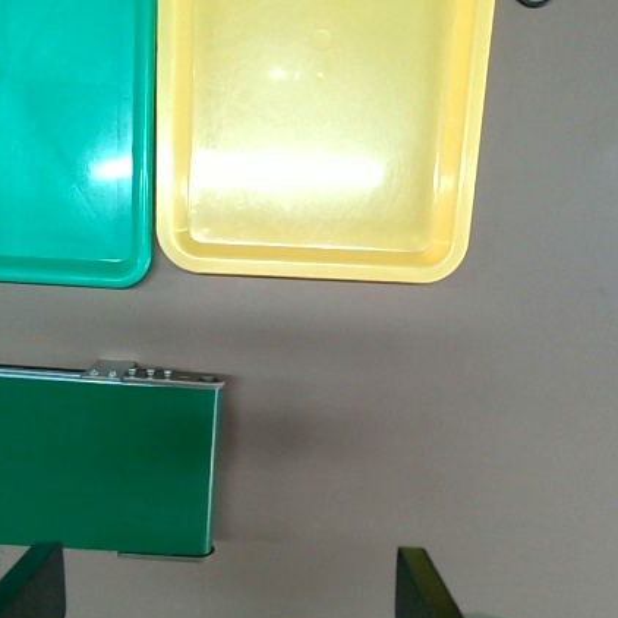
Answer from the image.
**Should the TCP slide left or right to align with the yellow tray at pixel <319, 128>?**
Right

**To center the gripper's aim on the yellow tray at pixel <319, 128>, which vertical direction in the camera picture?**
Up

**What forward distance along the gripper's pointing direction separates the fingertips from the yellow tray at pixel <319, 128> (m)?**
0.348 m

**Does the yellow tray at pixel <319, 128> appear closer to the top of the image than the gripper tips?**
Yes

